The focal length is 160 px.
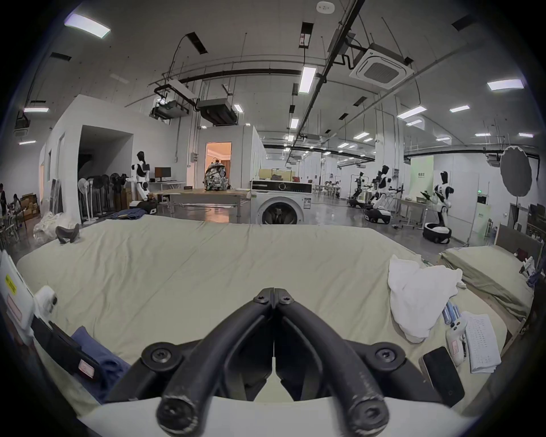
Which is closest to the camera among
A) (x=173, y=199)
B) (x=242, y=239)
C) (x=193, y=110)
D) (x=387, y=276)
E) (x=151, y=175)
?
(x=387, y=276)

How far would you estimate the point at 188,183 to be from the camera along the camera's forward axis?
5704 millimetres

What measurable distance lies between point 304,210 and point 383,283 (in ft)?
3.89

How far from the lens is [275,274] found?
47.9 cm

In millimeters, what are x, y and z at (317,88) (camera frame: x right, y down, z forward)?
(1231, -3622, 3437)

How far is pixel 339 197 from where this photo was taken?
275.97 inches

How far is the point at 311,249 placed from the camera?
0.68 meters

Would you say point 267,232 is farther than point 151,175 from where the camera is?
No

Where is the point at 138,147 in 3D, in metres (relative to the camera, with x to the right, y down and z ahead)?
(-4.217, -2.237, 3.605)

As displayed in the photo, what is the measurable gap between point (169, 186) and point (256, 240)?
5.59 meters

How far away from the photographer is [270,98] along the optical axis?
6.61m

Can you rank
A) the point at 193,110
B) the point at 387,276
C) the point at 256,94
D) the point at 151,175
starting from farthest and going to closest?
the point at 256,94
the point at 193,110
the point at 151,175
the point at 387,276

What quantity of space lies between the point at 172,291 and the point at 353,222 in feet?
14.17

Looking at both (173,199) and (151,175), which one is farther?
(151,175)

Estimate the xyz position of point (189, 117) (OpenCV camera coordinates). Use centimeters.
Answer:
(-324.8, -394.5, 498.1)

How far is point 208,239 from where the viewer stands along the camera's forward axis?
724 mm

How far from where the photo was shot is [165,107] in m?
3.85

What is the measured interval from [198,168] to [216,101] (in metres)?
2.92

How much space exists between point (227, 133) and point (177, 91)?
9.427ft

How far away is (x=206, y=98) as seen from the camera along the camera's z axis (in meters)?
4.97

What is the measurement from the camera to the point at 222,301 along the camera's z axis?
0.35m

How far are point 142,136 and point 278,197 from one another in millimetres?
5335

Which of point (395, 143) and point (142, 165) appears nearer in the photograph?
point (142, 165)
